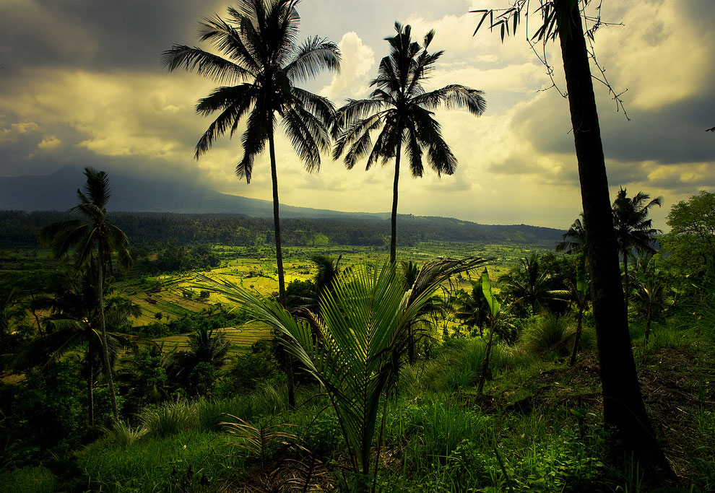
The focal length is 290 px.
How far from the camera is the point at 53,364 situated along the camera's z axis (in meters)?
13.0

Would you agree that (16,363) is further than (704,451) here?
Yes

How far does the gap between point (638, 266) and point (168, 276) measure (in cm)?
8276

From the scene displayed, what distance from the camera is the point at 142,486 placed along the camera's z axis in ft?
9.69

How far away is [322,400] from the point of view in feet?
18.3

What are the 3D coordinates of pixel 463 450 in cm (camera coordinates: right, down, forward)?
(96, 186, 267)

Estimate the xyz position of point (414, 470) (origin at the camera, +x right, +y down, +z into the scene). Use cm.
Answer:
(51, 204, 267)

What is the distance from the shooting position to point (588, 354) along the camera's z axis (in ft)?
18.6

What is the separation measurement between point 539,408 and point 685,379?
1.83 metres

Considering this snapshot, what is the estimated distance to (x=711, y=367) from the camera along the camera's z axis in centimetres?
363

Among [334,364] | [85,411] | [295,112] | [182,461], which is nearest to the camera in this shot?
[334,364]

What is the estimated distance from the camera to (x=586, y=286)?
5148 mm

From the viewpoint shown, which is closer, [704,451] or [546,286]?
[704,451]

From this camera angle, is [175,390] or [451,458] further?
[175,390]

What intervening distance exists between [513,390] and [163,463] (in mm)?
4853

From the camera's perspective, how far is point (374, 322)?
199 cm

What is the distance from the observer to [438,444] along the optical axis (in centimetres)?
286

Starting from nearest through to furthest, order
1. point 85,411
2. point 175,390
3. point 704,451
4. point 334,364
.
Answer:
point 334,364
point 704,451
point 85,411
point 175,390

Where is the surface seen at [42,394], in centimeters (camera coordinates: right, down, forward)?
(-1320, 620, 1232)

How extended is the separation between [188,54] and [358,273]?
9.98 meters

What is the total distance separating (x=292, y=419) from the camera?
4.20 meters

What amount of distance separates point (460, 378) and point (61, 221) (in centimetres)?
1473

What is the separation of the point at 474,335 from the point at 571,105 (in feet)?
47.9
